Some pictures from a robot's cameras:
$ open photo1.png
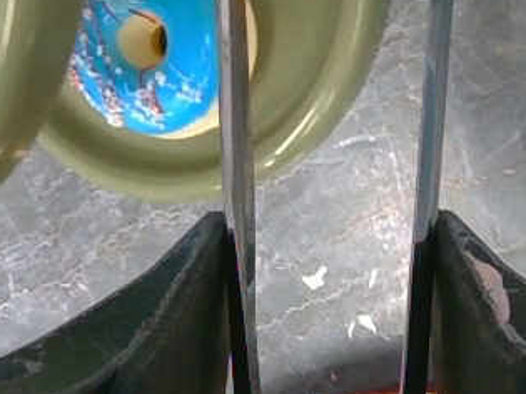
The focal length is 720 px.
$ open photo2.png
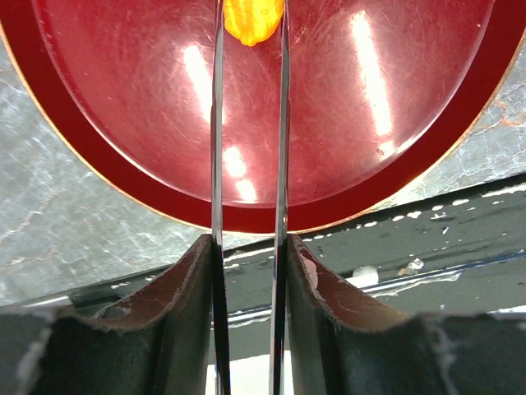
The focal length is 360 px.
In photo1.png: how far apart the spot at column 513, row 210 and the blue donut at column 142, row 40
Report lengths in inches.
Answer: 5.4 in
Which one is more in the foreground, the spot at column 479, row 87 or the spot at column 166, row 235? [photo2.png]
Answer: the spot at column 479, row 87
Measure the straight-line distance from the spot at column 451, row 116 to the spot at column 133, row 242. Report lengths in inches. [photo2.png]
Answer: 10.1 in
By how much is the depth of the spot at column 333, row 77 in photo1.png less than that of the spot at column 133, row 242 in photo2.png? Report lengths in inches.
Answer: 2.4 in
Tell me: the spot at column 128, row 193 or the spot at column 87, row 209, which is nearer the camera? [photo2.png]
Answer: the spot at column 128, row 193
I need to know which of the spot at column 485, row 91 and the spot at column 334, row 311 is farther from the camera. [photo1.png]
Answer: the spot at column 334, row 311
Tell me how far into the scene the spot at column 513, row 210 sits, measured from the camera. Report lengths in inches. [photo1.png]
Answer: 9.4 in
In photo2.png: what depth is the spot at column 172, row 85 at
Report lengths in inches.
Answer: 9.4 in
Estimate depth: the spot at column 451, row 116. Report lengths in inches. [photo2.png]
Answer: 9.0 in
